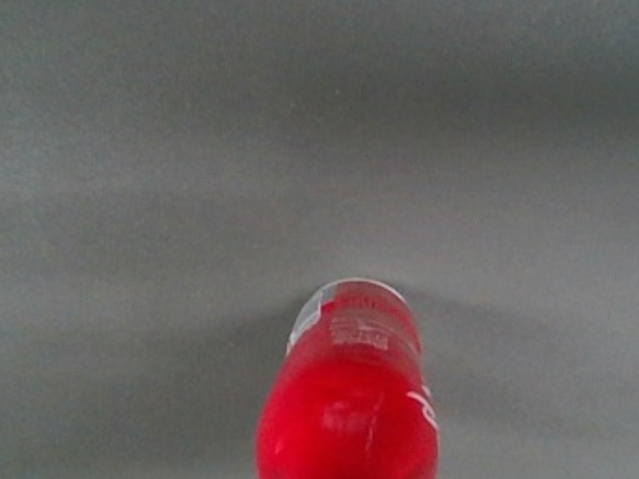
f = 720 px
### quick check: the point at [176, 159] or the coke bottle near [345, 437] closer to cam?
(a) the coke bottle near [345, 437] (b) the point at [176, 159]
a

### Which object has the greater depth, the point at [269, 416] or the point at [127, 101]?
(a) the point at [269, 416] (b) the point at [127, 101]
b

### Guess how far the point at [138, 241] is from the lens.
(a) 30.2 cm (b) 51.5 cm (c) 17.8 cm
a

